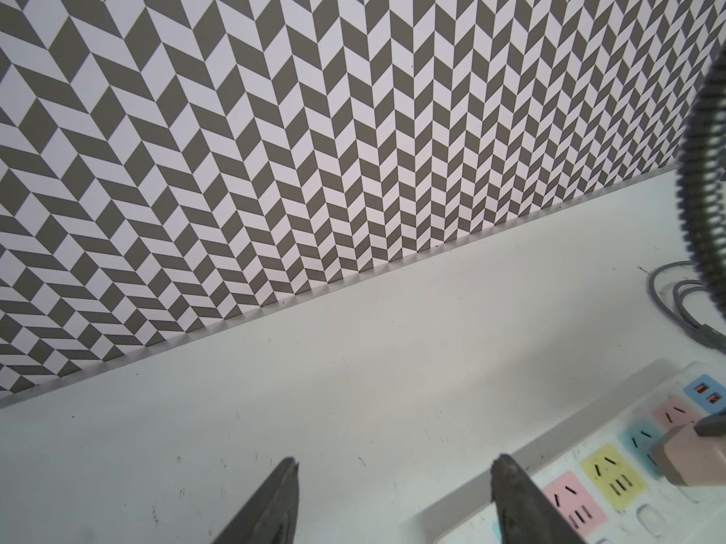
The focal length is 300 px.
how far do I still have to push forward to be even with the pink USB charger located at x=697, y=457
I need it in m. Format: JSON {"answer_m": 0.070}
Determine the left-right offset of the pink USB charger located at x=697, y=457 from the fingertips. I need it in m. Format: JSON Positive means right. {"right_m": 0.207}
